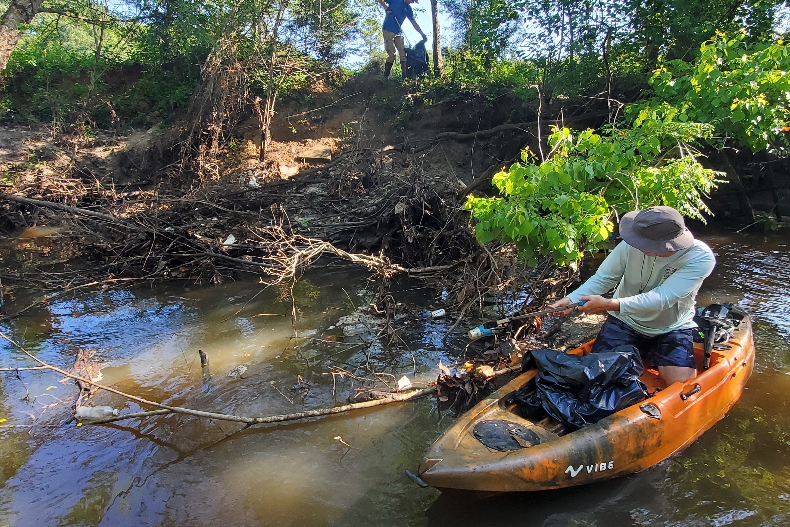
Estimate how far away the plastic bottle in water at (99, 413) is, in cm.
417.6
